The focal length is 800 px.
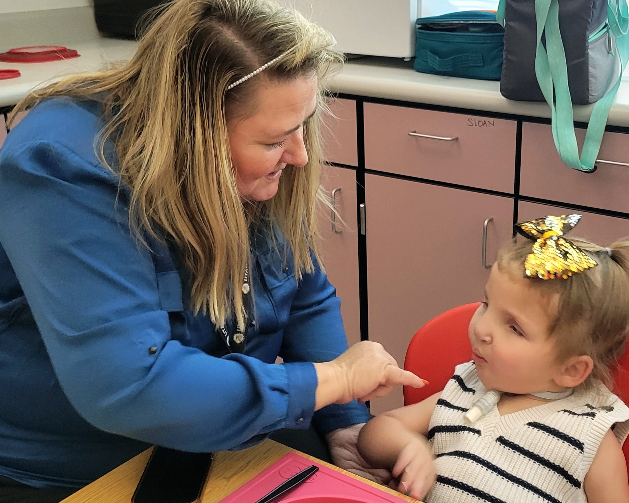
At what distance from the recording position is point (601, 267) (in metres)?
1.07

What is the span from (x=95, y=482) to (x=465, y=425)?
1.67ft

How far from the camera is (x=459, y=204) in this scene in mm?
1937

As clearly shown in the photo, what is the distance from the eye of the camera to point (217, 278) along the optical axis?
3.36ft

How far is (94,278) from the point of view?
91 centimetres

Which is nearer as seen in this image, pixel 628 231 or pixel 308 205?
pixel 308 205

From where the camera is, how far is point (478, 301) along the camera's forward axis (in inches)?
65.9

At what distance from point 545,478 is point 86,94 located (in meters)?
0.80

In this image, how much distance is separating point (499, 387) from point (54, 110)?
0.71 metres

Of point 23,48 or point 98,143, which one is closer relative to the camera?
point 98,143

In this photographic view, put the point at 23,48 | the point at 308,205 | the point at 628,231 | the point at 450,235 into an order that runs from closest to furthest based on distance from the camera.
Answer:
the point at 308,205 < the point at 628,231 < the point at 450,235 < the point at 23,48

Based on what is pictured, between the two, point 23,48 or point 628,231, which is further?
point 23,48

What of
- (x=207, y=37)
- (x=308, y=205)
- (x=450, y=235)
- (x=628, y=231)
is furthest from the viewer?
(x=450, y=235)

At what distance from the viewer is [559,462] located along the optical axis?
1.04 metres

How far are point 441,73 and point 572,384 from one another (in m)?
1.11

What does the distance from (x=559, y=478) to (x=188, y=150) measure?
639 millimetres

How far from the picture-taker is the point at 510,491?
105 centimetres

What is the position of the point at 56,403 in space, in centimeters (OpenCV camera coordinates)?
(-35, 21, 109)

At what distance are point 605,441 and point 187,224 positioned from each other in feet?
1.98

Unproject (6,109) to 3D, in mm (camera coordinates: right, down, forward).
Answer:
(-759, -350, 2012)

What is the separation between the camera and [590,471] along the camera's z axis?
40.2 inches

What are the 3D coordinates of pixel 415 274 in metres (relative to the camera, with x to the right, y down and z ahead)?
(0.27, 0.06, 2.11)

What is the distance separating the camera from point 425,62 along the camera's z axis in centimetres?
203
